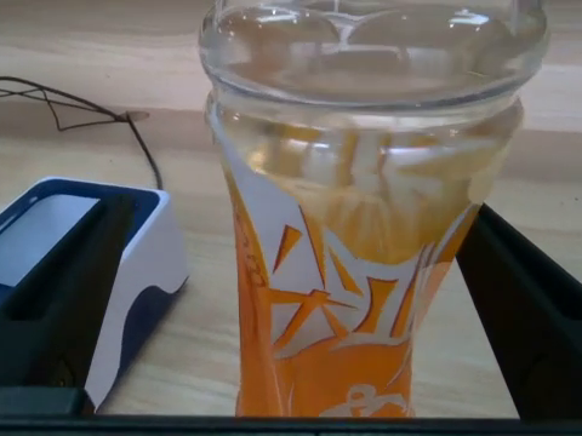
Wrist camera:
Prompt: In three-dimensional space, how far apart are the point at x=532, y=274 and the scanner at x=142, y=281?
Response: ~16.8 centimeters

Prompt: Distance of the point at x=552, y=351 relative to the point at x=80, y=366?
Response: Roughly 9.5 centimeters in a straight line.

Prompt: distance from camera to the scanner at x=142, y=281?
Response: Maybe 19.7 centimeters.

Prompt: Depth estimate for the point at x=193, y=210, please.
Response: 33.6 centimeters.

Prompt: What's the camera depth reading for the point at x=80, y=366?
Response: Roughly 8.0 centimeters from the viewpoint.

Prompt: The point at x=161, y=167 farther than the point at x=532, y=274 by?
Response: 31.4 centimeters farther.

Prompt: how far away is the point at x=552, y=351 from the camera in this shot
Response: The depth is 8.0 centimeters.

Prompt: How much more distant than the point at x=512, y=314 is the point at x=575, y=263?
Response: It's 19.8 centimeters farther away.

